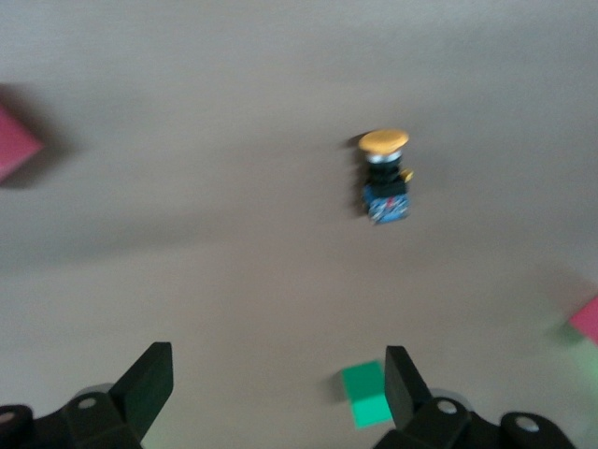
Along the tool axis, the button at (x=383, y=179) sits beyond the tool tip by 166 millimeters.
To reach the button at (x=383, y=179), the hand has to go right.
